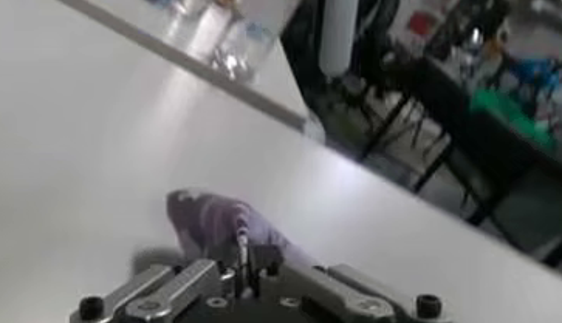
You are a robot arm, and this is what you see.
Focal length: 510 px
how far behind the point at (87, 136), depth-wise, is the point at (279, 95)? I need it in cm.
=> About 33.9 centimeters.
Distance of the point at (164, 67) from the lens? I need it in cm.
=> About 54.0 centimeters.
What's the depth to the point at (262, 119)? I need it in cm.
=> About 58.0 centimeters.
